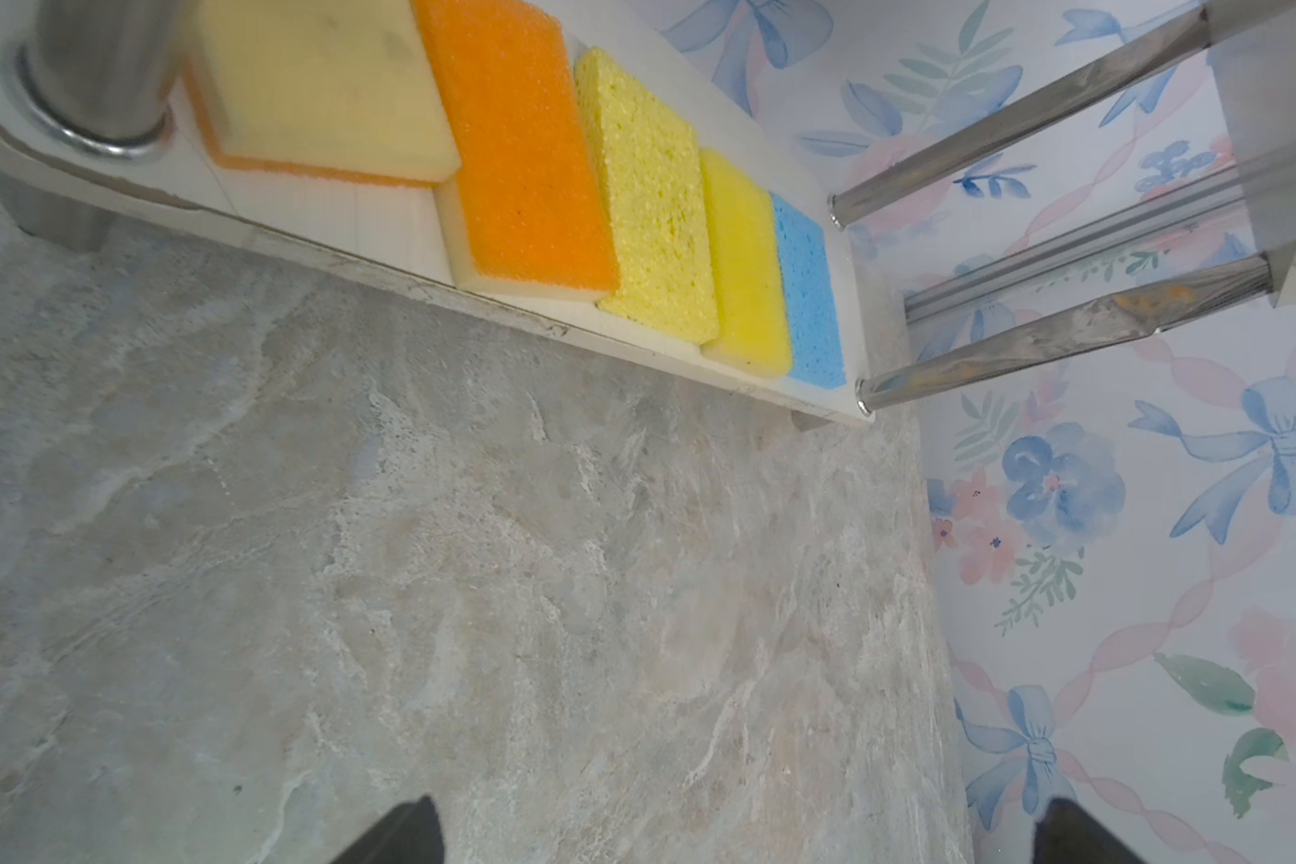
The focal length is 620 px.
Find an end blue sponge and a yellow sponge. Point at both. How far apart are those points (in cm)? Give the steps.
End blue sponge: at (815, 335), depth ≈ 44.2 cm
Yellow sponge: at (642, 143), depth ≈ 31.5 cm
Difference across the image ≈ 12.2 cm
Depth difference = 44.2 - 31.5 = 12.7 cm
Straight-line distance = sqrt(difference across the image^2 + depth difference^2) = sqrt(12.2^2 + 12.7^2) = 17.6 cm
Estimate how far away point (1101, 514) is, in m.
0.751
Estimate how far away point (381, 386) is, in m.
0.270
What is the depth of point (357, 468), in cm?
25.7
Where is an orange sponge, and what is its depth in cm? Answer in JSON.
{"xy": [520, 207], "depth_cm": 24.1}
